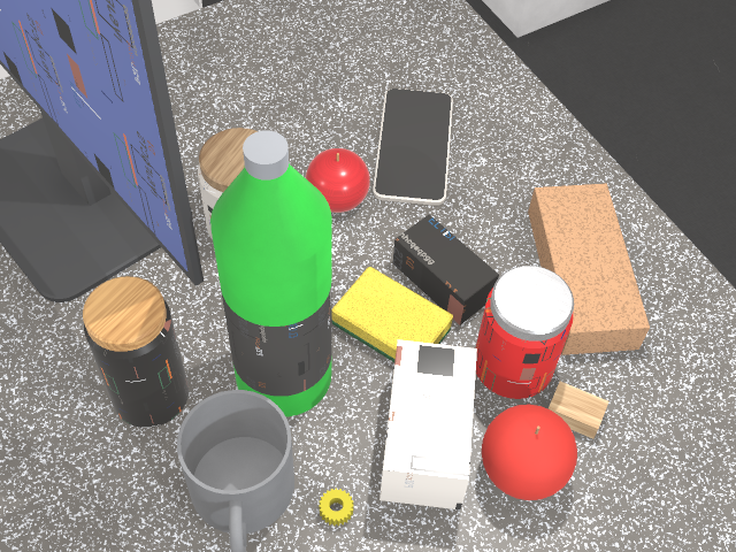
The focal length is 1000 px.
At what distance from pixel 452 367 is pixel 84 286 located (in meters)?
0.364

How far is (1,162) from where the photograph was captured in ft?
3.415

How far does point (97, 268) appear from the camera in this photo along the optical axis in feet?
3.182

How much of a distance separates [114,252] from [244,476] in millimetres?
270

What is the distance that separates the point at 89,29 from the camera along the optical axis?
66.8 centimetres

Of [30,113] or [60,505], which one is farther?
[30,113]

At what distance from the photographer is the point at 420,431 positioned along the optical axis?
821 millimetres

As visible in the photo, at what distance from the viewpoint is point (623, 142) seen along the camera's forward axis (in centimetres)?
212.6

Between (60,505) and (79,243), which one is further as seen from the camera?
(79,243)

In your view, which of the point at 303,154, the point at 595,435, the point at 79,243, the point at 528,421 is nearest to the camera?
the point at 528,421

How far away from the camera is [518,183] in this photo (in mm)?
1059

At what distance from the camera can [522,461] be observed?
808 millimetres

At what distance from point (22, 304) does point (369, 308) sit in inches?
13.06

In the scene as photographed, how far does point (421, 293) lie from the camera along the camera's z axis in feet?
3.205

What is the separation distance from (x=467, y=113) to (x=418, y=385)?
1.277 ft

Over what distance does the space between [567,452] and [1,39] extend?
60.3 cm

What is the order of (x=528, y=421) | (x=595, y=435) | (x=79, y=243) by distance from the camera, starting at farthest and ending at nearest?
1. (x=79, y=243)
2. (x=595, y=435)
3. (x=528, y=421)

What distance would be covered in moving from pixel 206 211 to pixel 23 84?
200 millimetres

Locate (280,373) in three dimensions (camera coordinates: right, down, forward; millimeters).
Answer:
(-73, 80, 831)

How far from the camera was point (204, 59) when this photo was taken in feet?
3.771

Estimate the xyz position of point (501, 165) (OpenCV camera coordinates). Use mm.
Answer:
(143, -119, 1073)

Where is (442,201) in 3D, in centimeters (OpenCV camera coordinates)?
(7.7, -7.7, 103.5)

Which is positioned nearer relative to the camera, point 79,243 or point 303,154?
point 79,243
